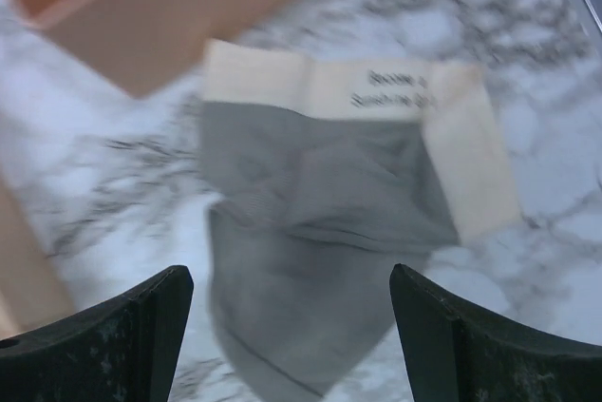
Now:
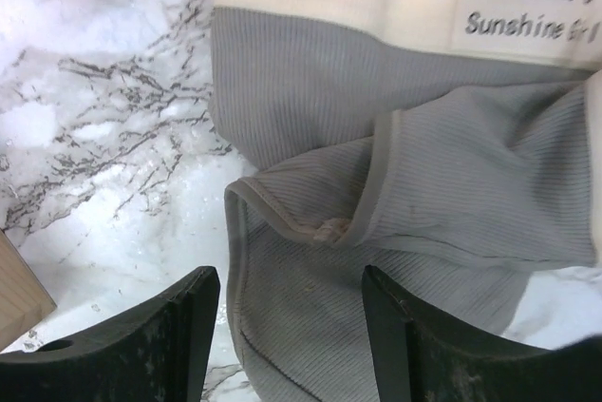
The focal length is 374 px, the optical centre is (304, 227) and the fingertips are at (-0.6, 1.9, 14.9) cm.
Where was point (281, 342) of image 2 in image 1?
[252, 322]
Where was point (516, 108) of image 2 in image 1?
[389, 146]
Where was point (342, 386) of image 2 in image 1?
[296, 356]
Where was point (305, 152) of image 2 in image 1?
[256, 181]
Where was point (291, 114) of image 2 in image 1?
[248, 160]
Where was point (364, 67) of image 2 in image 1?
[292, 129]
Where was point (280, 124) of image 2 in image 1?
[241, 167]
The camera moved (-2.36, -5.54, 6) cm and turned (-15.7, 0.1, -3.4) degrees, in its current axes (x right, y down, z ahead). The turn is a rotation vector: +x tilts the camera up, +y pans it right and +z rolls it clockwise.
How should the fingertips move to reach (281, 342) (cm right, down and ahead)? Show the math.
Same point in image 1: (252, 322)
Lens distortion: small
Corrected for the turn = (252, 322) rotated by (15.7, -0.1, 3.4) degrees = (250, 214)
Disparity in y = 214 - 342 = -128 px
Pixels from centre = 214 - 227 = -13 px
Depth = (focal length * move down - pixels from centre * move ahead) / disparity = (374 * (-5.54) - (-13) * 6) / (-128) = (-2071.96 - (-78)) / (-128) = -1993.96 / (-128) = 15.6 cm
Right of the camera = (x - centre x) * depth / focal length = (281 - 304) * 15.6 / 374 = -1.0 cm
Down from the camera = (y - centre y) * depth / focal length = (342 - 227) * 15.6 / 374 = 4.8 cm
From the fingertips = (right, down, depth) - fingertips = (-1.0, 4.8, 15.6) - (-0.6, 1.9, 14.9) = (-0.4, 2.9, 0.7) cm
If I closed now, would that point be between the fingertips? no
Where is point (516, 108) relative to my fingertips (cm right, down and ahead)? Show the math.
Same point in image 1: (389, 146)
Lens distortion: small
Corrected for the turn = (389, 146) rotated by (15.7, -0.1, 3.4) degrees = (405, 35)
Disparity in x = 405 - 516 = -111 px
Pixels from centre = 405 - 304 = 101 px
Depth = (focal length * move right - pixels from centre * move ahead) / disparity = (374 * (-2.36) - 101 * 6) / (-111) = (-882.64 - 606) / (-111) = -1488.64 / (-111) = 13.4 cm
Right of the camera = (x - centre x) * depth / focal length = (516 - 304) * 13.4 / 374 = 7.6 cm
Down from the camera = (y - centre y) * depth / focal length = (108 - 227) * 13.4 / 374 = -4.3 cm
From the fingertips = (right, down, depth) - fingertips = (7.6, -4.3, 13.4) - (-0.6, 1.9, 14.9) = (8.2, -6.2, -1.5) cm
If I closed now, would that point be between the fingertips? no
